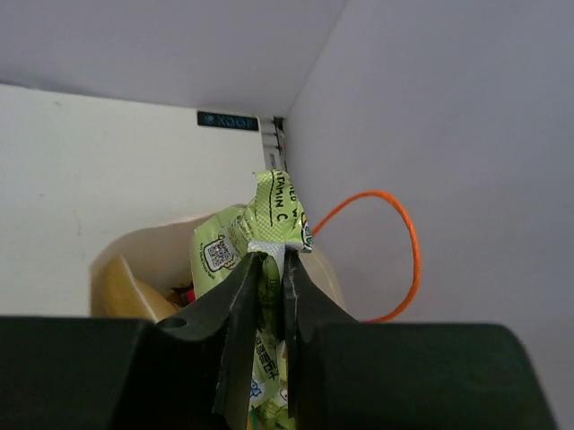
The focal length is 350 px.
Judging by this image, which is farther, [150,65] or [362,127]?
[150,65]

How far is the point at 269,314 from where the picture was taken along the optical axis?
0.133 meters

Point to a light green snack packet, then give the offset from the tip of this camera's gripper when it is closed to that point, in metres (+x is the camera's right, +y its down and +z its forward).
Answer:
[270, 210], offset (-0.001, -0.020, -0.007)

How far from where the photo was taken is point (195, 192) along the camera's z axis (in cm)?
54.9

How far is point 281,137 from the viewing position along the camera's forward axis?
0.681 metres

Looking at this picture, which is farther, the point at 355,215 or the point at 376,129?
the point at 355,215

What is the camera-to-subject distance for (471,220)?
29.5 cm

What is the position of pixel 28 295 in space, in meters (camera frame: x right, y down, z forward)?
(-0.314, 0.091, 0.420)

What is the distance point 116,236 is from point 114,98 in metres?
0.242

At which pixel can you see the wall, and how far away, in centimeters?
[448,134], 31.5 centimeters

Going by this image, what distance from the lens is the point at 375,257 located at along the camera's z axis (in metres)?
0.419

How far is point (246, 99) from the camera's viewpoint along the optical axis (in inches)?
24.34

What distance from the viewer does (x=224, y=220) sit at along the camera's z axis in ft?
0.560

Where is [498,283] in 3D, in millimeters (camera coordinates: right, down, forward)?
(165, 50, 273)

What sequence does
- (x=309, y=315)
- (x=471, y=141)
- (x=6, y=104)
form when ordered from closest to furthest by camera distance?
(x=309, y=315)
(x=471, y=141)
(x=6, y=104)

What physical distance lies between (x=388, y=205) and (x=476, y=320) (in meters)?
0.151

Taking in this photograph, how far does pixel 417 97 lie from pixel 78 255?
1.481ft

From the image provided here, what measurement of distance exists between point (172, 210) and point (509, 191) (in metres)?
0.428

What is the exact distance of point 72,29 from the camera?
1.491 feet
